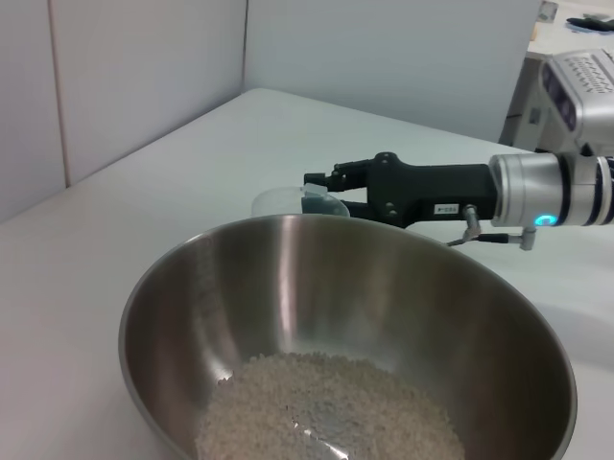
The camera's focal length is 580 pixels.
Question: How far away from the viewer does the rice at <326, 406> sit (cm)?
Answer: 35.6cm.

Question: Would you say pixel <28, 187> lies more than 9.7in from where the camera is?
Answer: Yep.

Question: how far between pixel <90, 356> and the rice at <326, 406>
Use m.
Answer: 0.153m.

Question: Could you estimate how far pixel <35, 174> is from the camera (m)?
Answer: 0.510m.

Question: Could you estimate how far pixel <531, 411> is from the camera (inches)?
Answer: 11.5in.

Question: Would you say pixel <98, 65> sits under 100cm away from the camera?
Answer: Yep.

